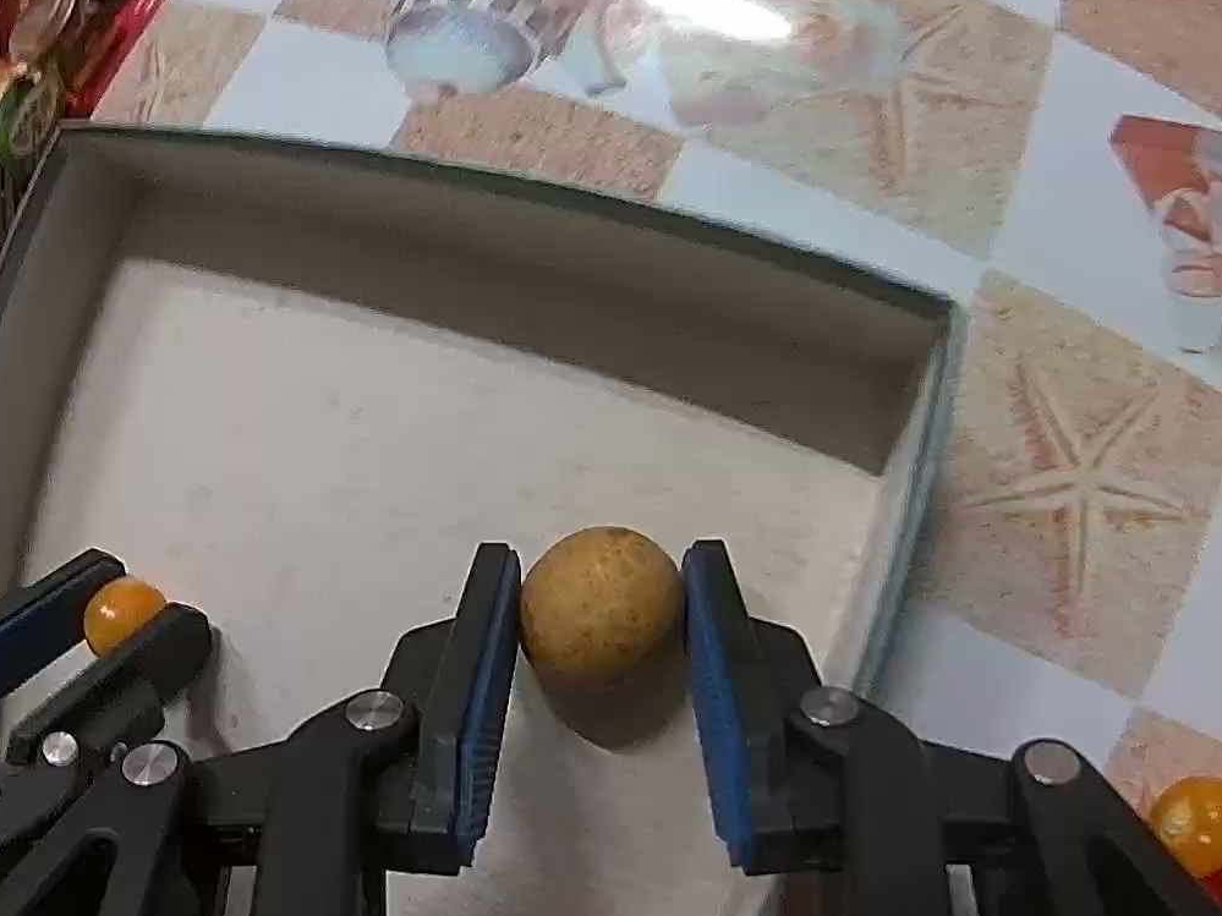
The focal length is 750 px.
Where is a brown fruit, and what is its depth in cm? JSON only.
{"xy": [603, 594], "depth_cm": 10.8}
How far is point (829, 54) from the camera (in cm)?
14.6
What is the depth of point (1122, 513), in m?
0.115
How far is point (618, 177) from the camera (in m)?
0.152
